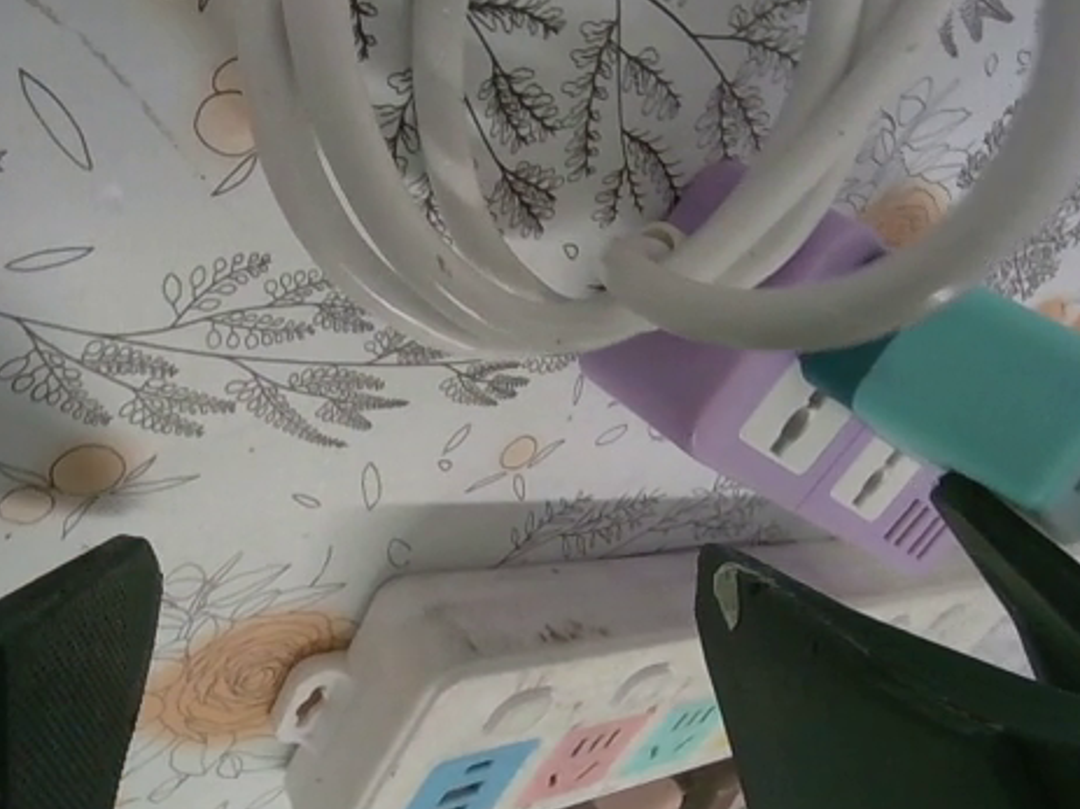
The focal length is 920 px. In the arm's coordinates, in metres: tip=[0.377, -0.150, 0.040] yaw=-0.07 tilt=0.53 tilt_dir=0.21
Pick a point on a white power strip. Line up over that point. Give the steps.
White power strip: pixel (495, 735)
Going straight down, the gripper lands at: (341, 446)
Gap right in the image ≈ 0.019 m
Gap up in the image ≈ -0.074 m
Image right, in the arm's axes = (cos(yaw), sin(yaw)) = (cos(-0.07), sin(-0.07)) = (0.998, -0.070)
Image up, in the arm's axes = (-sin(yaw), cos(yaw)) = (0.070, 0.998)
Move = gap right × image right + gap up × image up = 0.019 × (0.998, -0.070) + (-0.074) × (0.070, 0.998) = (0.014, -0.075) m
New position = tip + move = (0.377, -0.150) + (0.014, -0.075) = (0.391, -0.225) m
Length of the move = √(0.014² + (-0.075)²) = 0.076 m
Lined up to begin with (within 0.02 m)? 0.076 ≥ 0.02, so no
